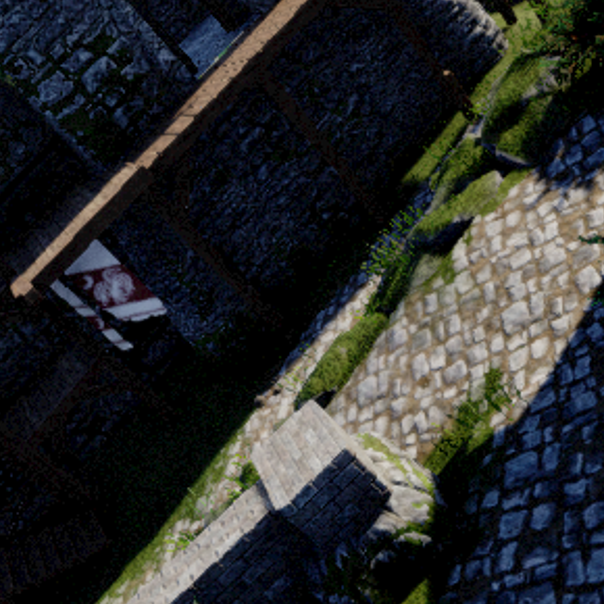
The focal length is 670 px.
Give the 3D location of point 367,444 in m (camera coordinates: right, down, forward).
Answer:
(0.70, 1.64, 8.52)

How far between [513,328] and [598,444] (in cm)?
288

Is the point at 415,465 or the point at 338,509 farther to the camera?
the point at 415,465

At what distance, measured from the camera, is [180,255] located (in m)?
17.5

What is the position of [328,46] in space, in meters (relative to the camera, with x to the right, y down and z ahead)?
(0.68, -7.44, 18.89)

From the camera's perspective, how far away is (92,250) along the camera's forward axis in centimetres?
1497

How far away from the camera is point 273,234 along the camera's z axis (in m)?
18.8

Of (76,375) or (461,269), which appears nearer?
(461,269)

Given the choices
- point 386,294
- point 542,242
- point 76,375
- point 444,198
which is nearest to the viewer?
point 542,242

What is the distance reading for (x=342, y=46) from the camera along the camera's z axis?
1899 centimetres

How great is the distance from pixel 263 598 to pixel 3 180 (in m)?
14.3

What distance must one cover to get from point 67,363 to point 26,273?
417cm

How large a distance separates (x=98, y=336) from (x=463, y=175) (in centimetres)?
1221

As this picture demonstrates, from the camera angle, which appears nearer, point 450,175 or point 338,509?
point 338,509

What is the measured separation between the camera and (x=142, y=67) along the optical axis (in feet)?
55.5

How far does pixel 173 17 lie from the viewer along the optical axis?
24588 mm

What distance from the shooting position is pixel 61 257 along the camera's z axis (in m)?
14.2

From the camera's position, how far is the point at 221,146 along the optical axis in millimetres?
17990

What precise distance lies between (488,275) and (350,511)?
16.4 feet

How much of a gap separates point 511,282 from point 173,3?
1960 centimetres

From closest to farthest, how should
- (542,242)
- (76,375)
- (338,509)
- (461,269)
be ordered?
1. (338,509)
2. (542,242)
3. (461,269)
4. (76,375)

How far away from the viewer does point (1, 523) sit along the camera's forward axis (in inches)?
784

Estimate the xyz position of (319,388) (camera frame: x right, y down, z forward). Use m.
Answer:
(0.21, 1.49, 12.64)
